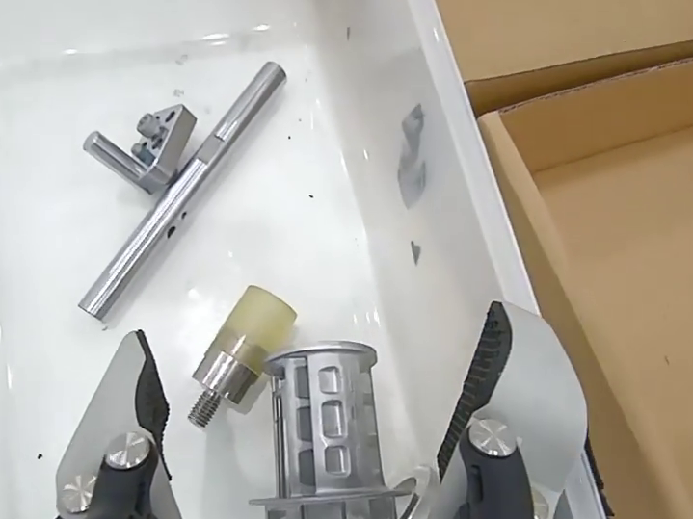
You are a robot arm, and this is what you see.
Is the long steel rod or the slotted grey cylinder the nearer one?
the slotted grey cylinder
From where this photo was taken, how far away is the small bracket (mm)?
approximately 215 mm
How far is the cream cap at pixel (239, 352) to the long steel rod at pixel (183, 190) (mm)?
approximately 87 mm
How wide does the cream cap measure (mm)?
approximately 23 mm
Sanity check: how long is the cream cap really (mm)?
approximately 63 mm
